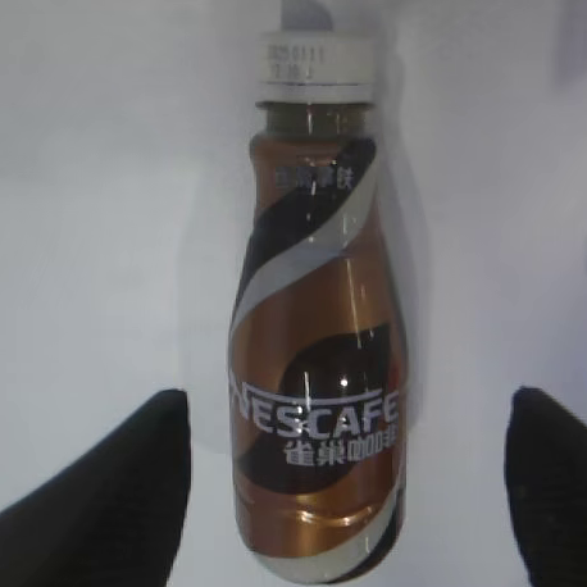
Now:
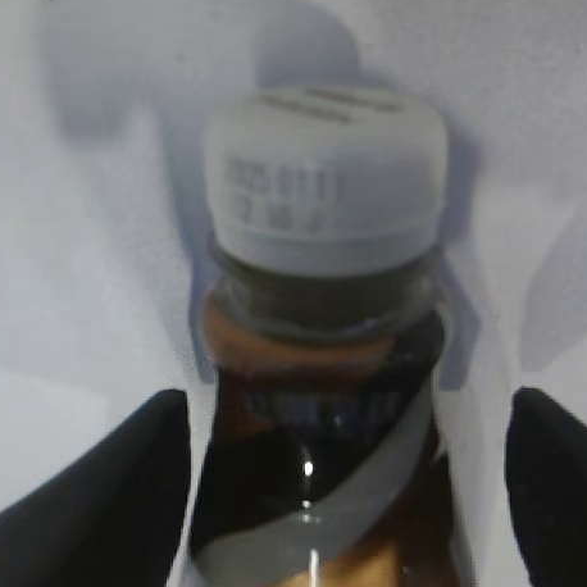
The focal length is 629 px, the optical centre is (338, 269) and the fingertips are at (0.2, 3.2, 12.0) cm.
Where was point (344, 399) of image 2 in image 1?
[324, 168]
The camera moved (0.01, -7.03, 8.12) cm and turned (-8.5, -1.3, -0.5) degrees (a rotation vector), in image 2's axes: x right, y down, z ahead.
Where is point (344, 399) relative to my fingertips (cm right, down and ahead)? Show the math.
In image 1: (324, 168)
Lens distortion: small
With the camera's turn undone = (324, 168) rotated by (8.5, 1.3, 0.5) degrees = (339, 69)
Disparity in y = 69 - 399 = -330 px
Pixels from centre = 69 - 269 = -200 px
Depth = (focal length × move down - pixels from centre × move ahead) / disparity = (629 × (-7.03) - (-200) × 8.12) / (-330) = (-4421.87 - (-1624)) / (-330) = -2797.87 / (-330) = 8.5 cm
Right of the camera = (x - centre x) × depth / focal length = (344 - 338) × 8.5 / 629 = 0.1 cm
Down from the camera = (y - centre y) × depth / focal length = (399 - 269) × 8.5 / 629 = 1.8 cm
From the fingertips = (right, down, depth) - fingertips = (0.1, 1.8, 8.5) - (0.2, 3.2, 12.0) = (-0.1, -1.4, -3.5) cm
Between the fingers? no
